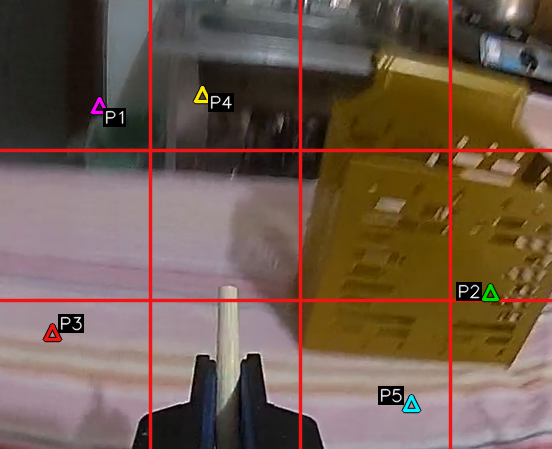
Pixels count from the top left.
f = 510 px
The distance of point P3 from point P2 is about 258mm.
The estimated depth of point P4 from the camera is 1114mm.
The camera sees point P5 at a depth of 274mm.
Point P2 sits 280mm from the camera.
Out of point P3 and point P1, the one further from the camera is point P1.
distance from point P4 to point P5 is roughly 959mm
